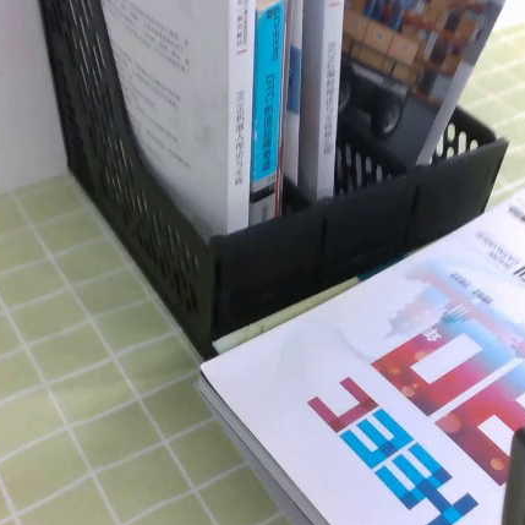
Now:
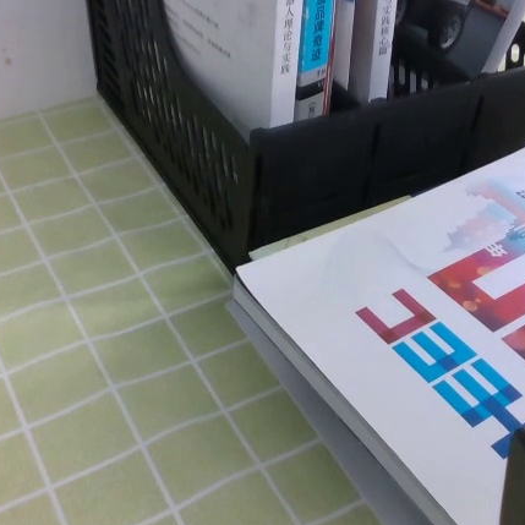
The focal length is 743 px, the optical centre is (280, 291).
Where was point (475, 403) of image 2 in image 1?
[411, 486]
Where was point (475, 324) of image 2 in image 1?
[412, 410]
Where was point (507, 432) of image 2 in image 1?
[438, 513]
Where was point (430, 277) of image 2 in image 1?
[373, 364]
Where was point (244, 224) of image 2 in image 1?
[207, 314]
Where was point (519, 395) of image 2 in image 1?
[449, 477]
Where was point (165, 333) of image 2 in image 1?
[139, 415]
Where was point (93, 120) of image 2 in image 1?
[65, 199]
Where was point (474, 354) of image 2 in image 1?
[411, 439]
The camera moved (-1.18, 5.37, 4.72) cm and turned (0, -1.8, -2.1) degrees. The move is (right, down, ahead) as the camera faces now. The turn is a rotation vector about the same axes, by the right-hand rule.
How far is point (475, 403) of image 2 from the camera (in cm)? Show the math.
In image 1: (411, 486)
Lens distortion: small
With the camera's turn undone = (411, 486) rotated by (0, 1.8, 2.1) degrees = (428, 492)
Disparity in y = 492 - 403 = 89 px
Pixels from centre = 492 - 291 = 201 px
Depth = (focal length * move down - pixels from centre * move ahead) / disparity = (743 * 5.37 - 201 * 4.72) / 89 = (3989.91 - 948.72) / 89 = 3041.19 / 89 = 34.2 cm
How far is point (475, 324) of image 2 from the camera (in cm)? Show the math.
In image 1: (412, 410)
Lens distortion: small
With the camera's turn undone = (412, 410) rotated by (0, 1.8, 2.1) degrees = (432, 416)
Disparity in y = 416 - 324 = 92 px
Pixels from centre = 416 - 291 = 125 px
Depth = (focal length * move down - pixels from centre * move ahead) / disparity = (743 * 5.37 - 125 * 4.72) / 92 = (3989.91 - 590) / 92 = 3399.91 / 92 = 37.0 cm
